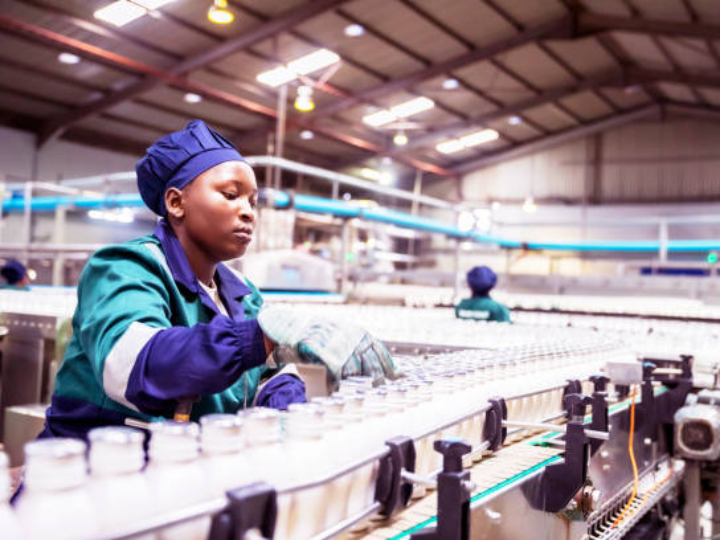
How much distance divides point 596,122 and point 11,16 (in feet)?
38.9

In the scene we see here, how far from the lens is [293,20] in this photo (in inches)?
349

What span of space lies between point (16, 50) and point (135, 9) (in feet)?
7.62

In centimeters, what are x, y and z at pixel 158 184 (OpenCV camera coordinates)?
(-40, -17, 131)

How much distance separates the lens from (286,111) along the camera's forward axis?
12.4 meters

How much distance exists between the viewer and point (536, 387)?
1455 millimetres

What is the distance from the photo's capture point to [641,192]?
1479cm

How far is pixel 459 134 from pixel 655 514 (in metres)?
12.5

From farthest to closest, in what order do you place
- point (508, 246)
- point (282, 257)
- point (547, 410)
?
point (508, 246) > point (282, 257) > point (547, 410)

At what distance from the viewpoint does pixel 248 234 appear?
1273mm

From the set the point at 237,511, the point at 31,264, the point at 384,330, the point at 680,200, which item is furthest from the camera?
the point at 680,200

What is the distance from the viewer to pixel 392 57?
35.3 ft

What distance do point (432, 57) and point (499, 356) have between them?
10.2 meters

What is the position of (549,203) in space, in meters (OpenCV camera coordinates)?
(4.50, -1.58, 15.73)

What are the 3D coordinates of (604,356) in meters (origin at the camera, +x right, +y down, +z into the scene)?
(0.77, 0.27, 2.09)

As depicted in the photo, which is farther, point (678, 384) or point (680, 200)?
point (680, 200)

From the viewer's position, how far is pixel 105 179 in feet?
21.3

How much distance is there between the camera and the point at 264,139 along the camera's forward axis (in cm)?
1320

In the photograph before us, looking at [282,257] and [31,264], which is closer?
[282,257]

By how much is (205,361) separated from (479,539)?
54 centimetres

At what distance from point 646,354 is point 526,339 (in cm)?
42

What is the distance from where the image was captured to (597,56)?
1188 centimetres
